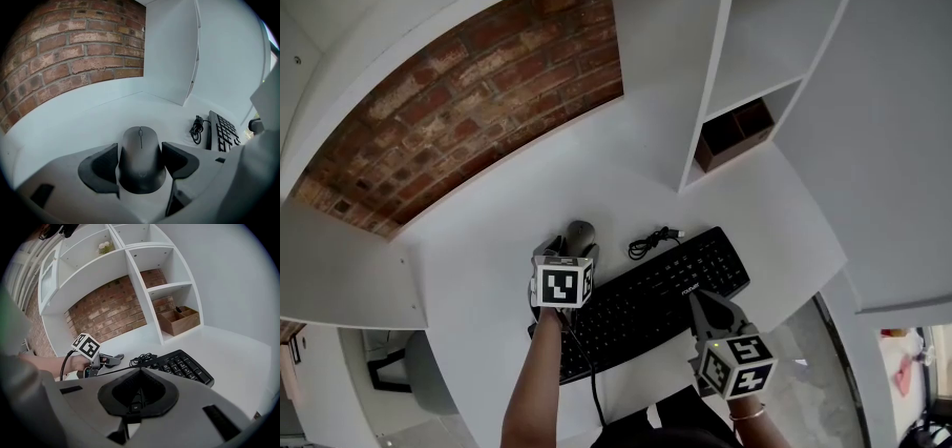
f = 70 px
<question>The dark grey computer mouse near 141,153 is less than 18 centimeters from camera, true? True or false?</question>
<answer>true</answer>
<question>Camera distance of pixel 128,134?</question>
<answer>10.5 centimeters</answer>
<question>how far pixel 128,134 from the dark grey computer mouse near 141,153</question>
<answer>3.8 centimeters</answer>
<question>Let me know how far beyond pixel 109,161 pixel 112,129 sits along the viewing direction.</question>
<answer>7.8 centimeters</answer>
<question>What's the z-distance of pixel 99,156 from the camera?</question>
<answer>4.9 centimeters</answer>
<question>What distance is there between pixel 112,129 and pixel 109,161?</question>
<answer>8.4 centimeters</answer>
<question>Give me the range from the camera to pixel 172,95.</question>
<answer>25.9 centimeters</answer>
